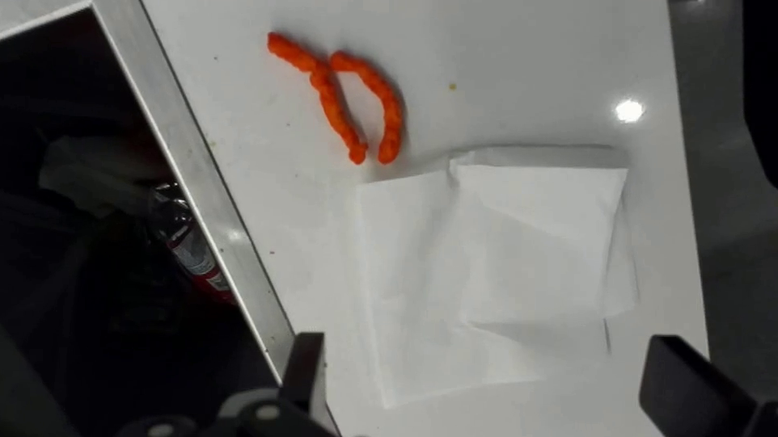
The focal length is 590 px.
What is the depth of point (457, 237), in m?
0.279
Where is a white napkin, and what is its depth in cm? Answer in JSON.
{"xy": [490, 269], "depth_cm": 28.8}
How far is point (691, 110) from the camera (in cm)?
113.3
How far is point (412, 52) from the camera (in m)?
0.246
